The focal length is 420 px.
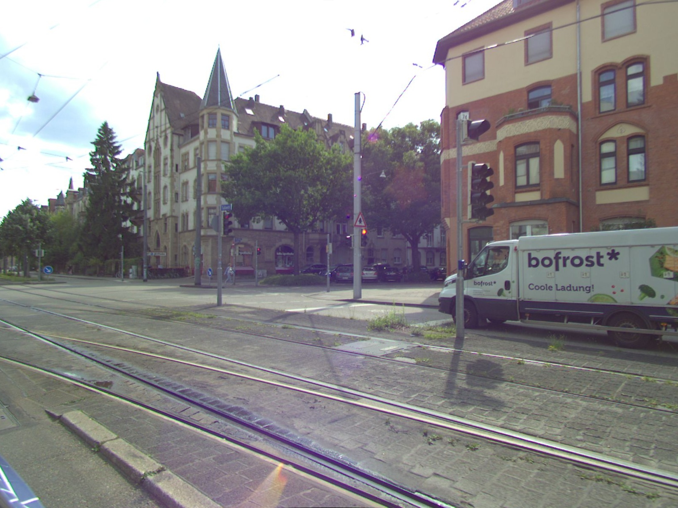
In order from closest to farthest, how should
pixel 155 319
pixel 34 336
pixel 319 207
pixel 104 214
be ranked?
pixel 34 336
pixel 155 319
pixel 319 207
pixel 104 214

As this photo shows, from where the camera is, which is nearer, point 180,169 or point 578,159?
point 578,159

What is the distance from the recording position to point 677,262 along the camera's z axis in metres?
7.70

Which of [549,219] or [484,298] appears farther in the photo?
[549,219]

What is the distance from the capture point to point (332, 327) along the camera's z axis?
10781 millimetres

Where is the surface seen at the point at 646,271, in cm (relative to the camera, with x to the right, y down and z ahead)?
(573, 32, 800)

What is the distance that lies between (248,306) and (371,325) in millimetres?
8178

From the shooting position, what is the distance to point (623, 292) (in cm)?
827

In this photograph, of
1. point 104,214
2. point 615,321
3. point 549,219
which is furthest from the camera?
point 104,214

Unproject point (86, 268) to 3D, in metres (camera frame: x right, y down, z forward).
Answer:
(-38.67, 2.12, 63.86)

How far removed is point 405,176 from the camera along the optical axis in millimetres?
38463

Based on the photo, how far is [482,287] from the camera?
10.4m

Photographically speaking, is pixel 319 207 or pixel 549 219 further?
pixel 319 207

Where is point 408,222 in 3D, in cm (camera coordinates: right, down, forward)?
(634, -278, 3875)

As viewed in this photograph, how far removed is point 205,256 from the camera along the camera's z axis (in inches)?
1797

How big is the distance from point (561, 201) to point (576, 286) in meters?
12.1

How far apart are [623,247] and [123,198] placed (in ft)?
203

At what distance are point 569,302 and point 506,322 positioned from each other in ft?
5.03

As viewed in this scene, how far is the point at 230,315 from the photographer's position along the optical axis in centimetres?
1389

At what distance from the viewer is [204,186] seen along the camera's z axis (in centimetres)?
4506

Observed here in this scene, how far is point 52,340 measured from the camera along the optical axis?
9485mm

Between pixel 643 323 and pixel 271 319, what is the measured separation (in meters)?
9.01

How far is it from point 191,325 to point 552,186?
1690 centimetres
